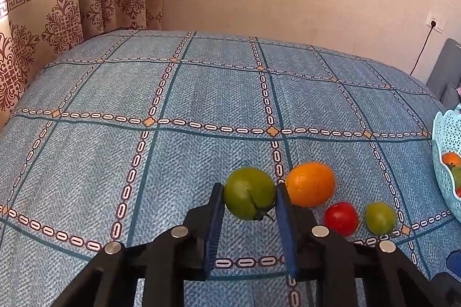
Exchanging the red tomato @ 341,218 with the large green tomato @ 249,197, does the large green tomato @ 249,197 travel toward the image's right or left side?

right

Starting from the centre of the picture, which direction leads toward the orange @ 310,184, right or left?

right

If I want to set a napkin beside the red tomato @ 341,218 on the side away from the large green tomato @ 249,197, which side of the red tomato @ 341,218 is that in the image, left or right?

right

